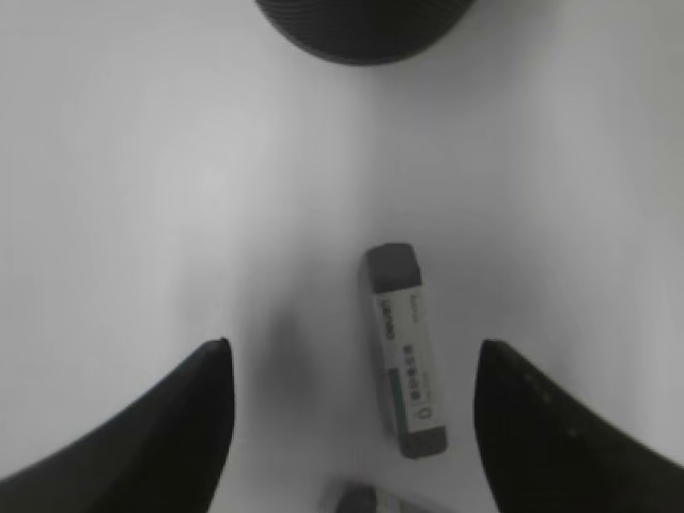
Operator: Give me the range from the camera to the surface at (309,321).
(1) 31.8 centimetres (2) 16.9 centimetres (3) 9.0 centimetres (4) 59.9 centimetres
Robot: 2
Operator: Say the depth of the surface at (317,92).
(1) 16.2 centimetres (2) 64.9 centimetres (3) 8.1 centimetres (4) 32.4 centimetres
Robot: 1
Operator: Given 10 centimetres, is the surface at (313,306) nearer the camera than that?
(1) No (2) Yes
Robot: 1
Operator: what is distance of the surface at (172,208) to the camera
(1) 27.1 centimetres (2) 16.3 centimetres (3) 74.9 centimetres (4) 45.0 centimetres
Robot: 2
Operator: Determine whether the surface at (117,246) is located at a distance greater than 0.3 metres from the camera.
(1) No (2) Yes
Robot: 1
